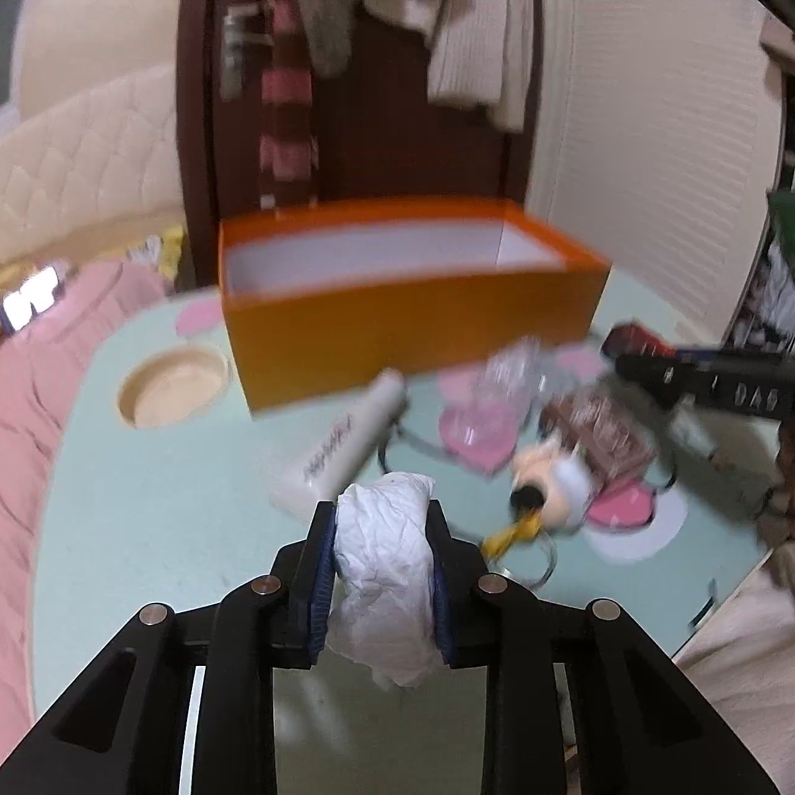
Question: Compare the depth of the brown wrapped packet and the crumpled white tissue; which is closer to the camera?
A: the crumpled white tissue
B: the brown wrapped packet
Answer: A

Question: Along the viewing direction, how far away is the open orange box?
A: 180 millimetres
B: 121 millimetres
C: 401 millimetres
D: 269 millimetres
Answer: A

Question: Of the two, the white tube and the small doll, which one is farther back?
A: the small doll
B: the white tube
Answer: B

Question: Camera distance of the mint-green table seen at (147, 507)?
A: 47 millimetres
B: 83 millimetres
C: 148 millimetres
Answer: C

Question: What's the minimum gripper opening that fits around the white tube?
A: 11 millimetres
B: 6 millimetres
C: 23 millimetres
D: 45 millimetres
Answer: C

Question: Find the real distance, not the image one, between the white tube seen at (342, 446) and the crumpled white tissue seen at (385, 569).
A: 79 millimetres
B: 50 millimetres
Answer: A

